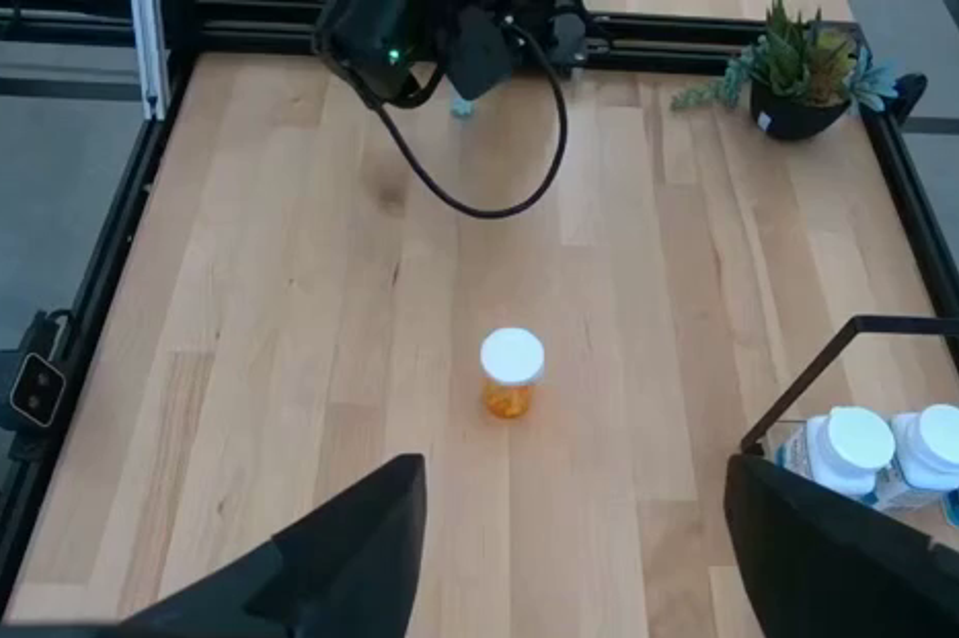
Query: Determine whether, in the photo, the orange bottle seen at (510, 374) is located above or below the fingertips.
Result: above
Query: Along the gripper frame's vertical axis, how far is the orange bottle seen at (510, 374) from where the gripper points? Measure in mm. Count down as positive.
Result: 114
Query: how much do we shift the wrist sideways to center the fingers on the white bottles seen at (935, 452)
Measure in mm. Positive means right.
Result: 237
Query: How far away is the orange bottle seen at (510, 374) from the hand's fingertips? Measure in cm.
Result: 35.6
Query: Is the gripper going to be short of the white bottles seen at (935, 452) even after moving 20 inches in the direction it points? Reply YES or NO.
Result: NO
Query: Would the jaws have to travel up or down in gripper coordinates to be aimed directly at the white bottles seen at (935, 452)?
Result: down
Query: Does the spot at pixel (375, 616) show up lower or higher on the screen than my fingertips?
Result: lower
